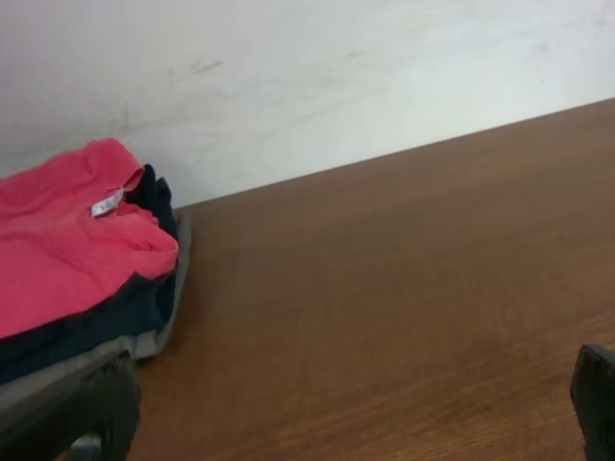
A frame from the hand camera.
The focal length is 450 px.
The dark garment at column 133, row 313, relative to the gripper: left side or right side? Reply in plain English.
The lateral correction needed for the dark garment at column 133, row 313 is to the left.
how much to nudge the hand left or right for the T-shirt at column 32, row 241
A rough figure will do. Reply in plain English.
With respect to the gripper tips, the lateral displacement of the T-shirt at column 32, row 241 is 11 inches to the left.
Suppose you drive the end effector forward by 7 inches. Would you still come up short of the T-shirt at column 32, row 241?
Yes
